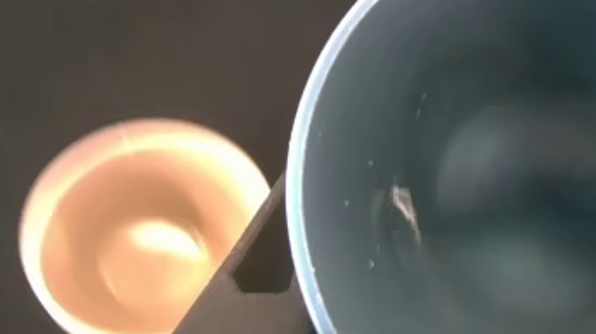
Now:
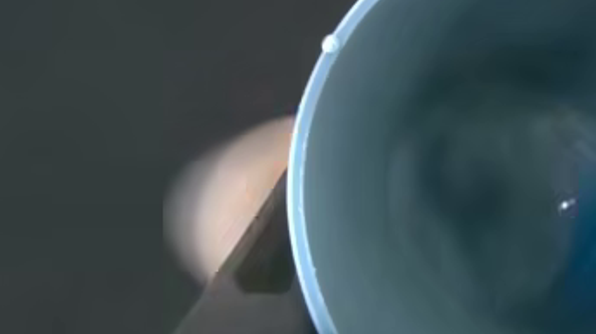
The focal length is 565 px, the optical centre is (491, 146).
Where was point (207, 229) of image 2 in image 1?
[105, 281]
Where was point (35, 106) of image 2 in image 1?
out of view
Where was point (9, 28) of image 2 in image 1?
out of view
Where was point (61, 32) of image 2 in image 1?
out of view
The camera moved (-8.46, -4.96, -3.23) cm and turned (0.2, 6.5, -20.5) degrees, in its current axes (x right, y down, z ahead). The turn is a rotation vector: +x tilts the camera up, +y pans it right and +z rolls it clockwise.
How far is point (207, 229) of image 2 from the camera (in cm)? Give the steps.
In image 1: (105, 281)
Lens distortion: small
With the camera's turn undone = (105, 281) rotated by (-0.2, -6.5, 20.5) degrees = (-23, 126)
Parallax in x = -23 - 207 = -230 px
Pixels from centre = -23 - 491 = -514 px
Depth = (focal length * move right - pixels from centre * move ahead) / parallax = (565 * (-8.46) - (-514) * (-3.23)) / (-230) = (-4779.9 - 1660.22) / (-230) = -6440.12 / (-230) = 28.0 cm
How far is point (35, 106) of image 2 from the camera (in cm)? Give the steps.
In image 1: out of view, so can't triangulate
Depth by eye: about 23.6 cm
